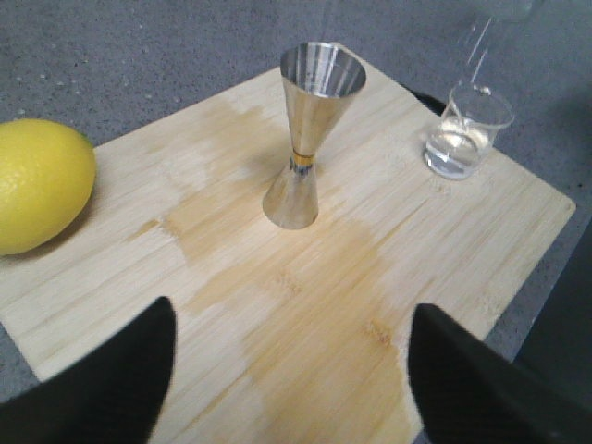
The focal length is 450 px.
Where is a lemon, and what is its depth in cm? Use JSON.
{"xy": [37, 183], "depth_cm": 24.1}
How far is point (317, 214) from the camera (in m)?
0.33
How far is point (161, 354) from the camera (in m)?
0.10
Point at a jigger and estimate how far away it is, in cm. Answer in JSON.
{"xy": [307, 134], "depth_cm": 26.2}
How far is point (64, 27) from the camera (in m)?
0.45
